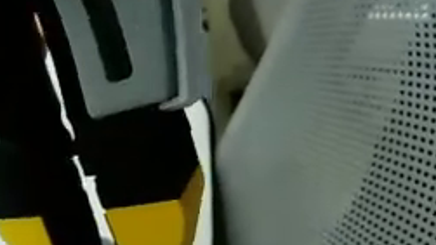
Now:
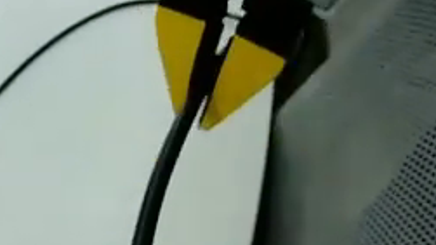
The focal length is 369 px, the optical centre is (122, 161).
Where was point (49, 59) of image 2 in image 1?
out of view
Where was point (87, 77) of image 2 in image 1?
hidden
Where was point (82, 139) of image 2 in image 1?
hidden
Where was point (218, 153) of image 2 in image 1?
hidden
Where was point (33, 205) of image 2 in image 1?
out of view
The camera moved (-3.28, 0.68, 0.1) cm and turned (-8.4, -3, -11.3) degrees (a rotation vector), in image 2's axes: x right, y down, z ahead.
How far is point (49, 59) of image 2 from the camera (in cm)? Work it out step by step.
Match in image 1: out of view, so can't triangulate
Estimated depth ~ 39.5 cm
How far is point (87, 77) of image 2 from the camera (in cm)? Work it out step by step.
Match in image 1: hidden, so can't triangulate
Estimated depth ~ 36.9 cm
